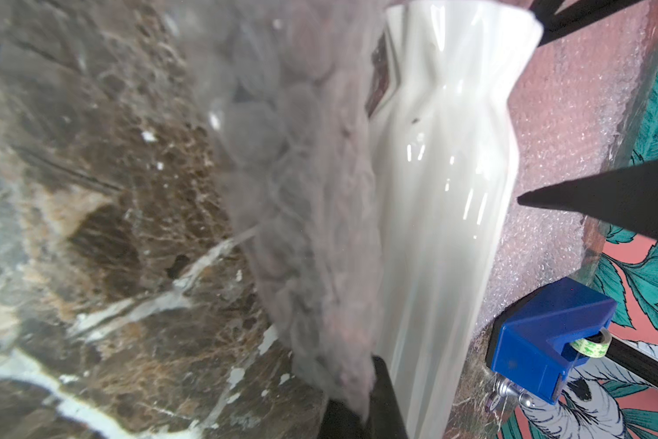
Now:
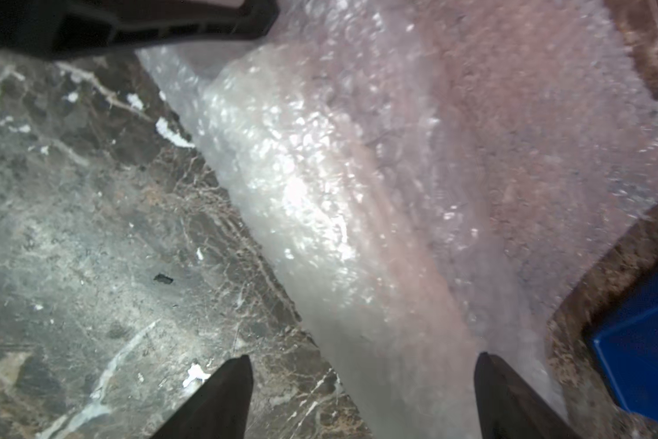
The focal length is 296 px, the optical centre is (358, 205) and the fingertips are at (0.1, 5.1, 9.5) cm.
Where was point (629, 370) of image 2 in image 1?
[514, 348]
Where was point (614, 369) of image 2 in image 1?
[503, 345]
